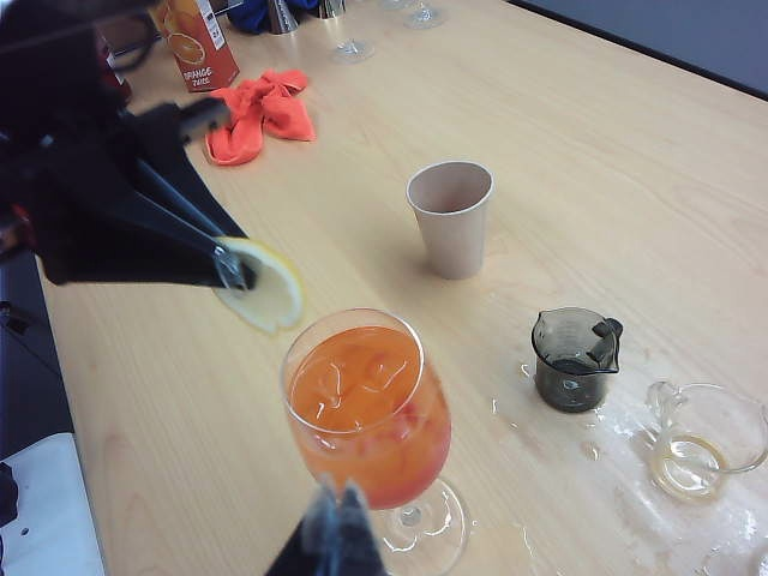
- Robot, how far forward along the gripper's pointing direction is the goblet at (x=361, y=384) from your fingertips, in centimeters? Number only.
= 12.7
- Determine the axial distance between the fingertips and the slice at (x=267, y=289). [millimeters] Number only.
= 123
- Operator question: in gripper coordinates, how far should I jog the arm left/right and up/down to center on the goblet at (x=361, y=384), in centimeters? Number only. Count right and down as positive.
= -0.7, 8.7
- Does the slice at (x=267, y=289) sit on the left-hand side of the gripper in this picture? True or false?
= true
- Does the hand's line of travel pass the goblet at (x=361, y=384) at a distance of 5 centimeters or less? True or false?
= false
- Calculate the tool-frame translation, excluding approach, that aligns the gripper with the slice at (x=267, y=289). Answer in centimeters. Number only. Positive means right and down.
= -4.4, 3.4
